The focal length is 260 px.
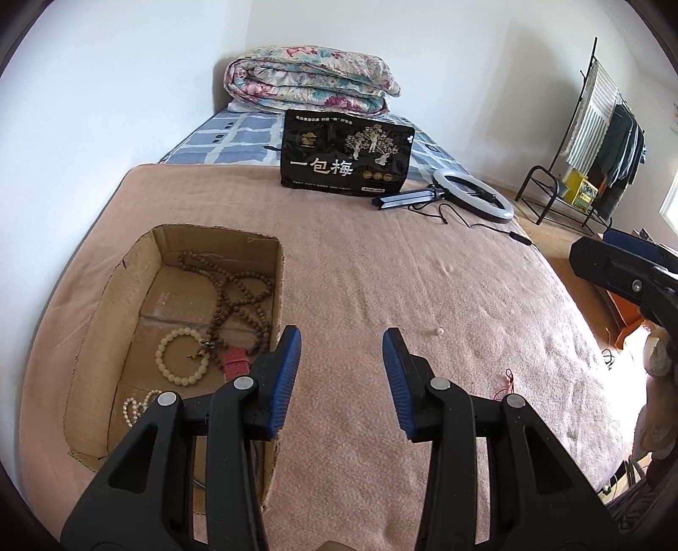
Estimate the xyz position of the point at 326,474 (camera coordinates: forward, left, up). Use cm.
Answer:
(17.0, 1.1, -17.7)

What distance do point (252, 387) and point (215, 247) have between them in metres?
0.236

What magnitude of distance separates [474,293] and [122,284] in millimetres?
462

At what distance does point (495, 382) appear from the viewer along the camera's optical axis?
0.843 feet

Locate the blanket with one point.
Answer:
[382,276]

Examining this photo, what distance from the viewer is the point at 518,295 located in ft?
1.254

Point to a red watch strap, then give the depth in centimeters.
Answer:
[235, 360], 17.5 centimeters

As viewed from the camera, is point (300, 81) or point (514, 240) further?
point (300, 81)

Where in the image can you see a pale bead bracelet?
(183, 358)

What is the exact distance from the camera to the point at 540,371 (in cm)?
27.5

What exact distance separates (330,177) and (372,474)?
1.508 feet

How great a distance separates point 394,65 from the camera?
47.16 inches

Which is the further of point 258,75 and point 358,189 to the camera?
point 258,75

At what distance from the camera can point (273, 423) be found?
6.9cm

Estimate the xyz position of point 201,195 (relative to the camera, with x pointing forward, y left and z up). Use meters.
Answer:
(0.410, 0.249, 0.129)

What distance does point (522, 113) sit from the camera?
1.401m

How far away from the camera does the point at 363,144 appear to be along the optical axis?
0.433 metres

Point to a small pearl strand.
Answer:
[138,403]

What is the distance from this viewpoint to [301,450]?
0.183 m

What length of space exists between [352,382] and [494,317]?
24.2 cm

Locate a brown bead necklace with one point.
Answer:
[237,297]

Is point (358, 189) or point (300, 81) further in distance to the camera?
point (300, 81)

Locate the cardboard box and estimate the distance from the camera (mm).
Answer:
(127,271), 210 mm
